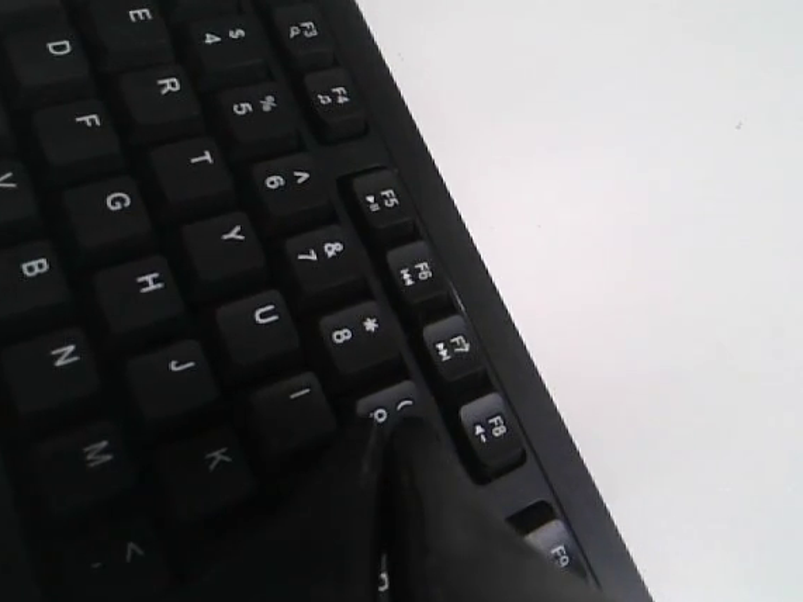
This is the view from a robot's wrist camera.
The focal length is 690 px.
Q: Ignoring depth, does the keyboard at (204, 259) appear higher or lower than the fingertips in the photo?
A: higher
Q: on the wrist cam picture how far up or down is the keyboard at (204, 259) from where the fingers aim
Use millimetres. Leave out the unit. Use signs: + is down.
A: -33
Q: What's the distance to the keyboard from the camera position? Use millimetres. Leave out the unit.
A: 144
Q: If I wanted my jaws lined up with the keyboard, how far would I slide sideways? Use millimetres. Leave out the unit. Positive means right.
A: -37
